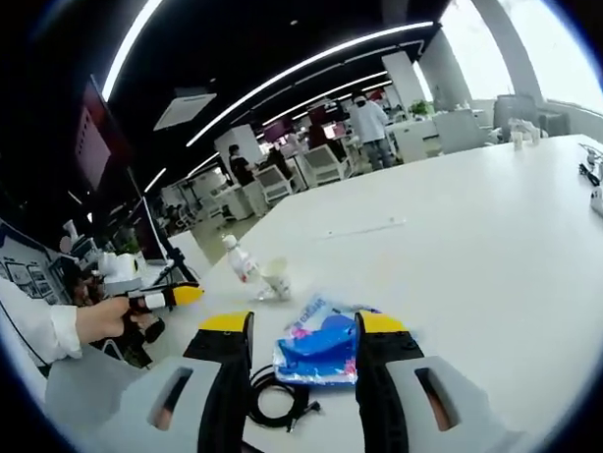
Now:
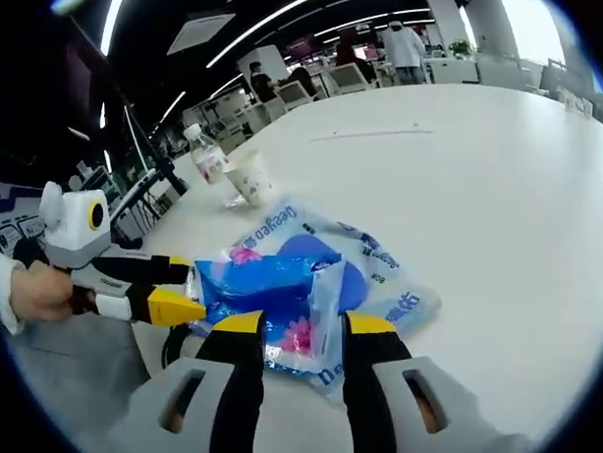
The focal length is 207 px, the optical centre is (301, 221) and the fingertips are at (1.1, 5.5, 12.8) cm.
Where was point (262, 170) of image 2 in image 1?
[290, 273]
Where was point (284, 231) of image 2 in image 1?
[320, 315]
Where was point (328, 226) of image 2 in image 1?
[350, 308]
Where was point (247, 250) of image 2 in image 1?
[300, 329]
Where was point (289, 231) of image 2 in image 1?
[323, 314]
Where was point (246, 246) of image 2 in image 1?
[297, 327]
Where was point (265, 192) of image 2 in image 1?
[294, 288]
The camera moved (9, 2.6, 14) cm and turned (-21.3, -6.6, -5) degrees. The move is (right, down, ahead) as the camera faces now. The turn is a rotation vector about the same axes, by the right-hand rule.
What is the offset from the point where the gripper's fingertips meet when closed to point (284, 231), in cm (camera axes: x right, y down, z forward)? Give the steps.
In image 1: (320, 315)
Lens distortion: small
Without the rotation = (320, 315) rotated by (21.3, 6.6, 5) degrees = (337, 235)
Shift in x = 337 − 284 = 53 px
Pixels from centre = 337 − 301 = 36 px
Depth = (focal length × move right − pixels from centre × move ahead) ÷ shift = (207 × 9 − 36 × 14) ÷ 53 = (1863 − 504) ÷ 53 = 1359 ÷ 53 = 25.6 cm
Right of the camera = (x − centre x) × depth ÷ focal length = (284 − 301) × 25.6 ÷ 207 = -2.1 cm
Down from the camera = (y − centre y) × depth ÷ focal length = (231 − 221) × 25.6 ÷ 207 = 1.2 cm
From the fingertips = (right, down, depth) − fingertips = (-2.1, 1.2, 25.6) − (1.1, 5.5, 12.8) = (-3.2, -4.3, 12.8) cm
Between the fingers? no
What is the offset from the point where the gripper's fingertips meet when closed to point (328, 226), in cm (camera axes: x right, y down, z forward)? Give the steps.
In image 1: (350, 308)
Lens distortion: too large to triangulate
Depth ≈ 23.0 cm
Right of the camera = (x − centre x) × depth ÷ focal length = (328 − 301) × 23.0 ÷ 207 = 3.0 cm
Down from the camera = (y − centre y) × depth ÷ focal length = (226 − 221) × 23.0 ÷ 207 = 0.6 cm
From the fingertips = (right, down, depth) − fingertips = (3.0, 0.6, 23.0) − (1.1, 5.5, 12.8) = (1.9, -4.9, 10.2) cm
Between the fingers? no
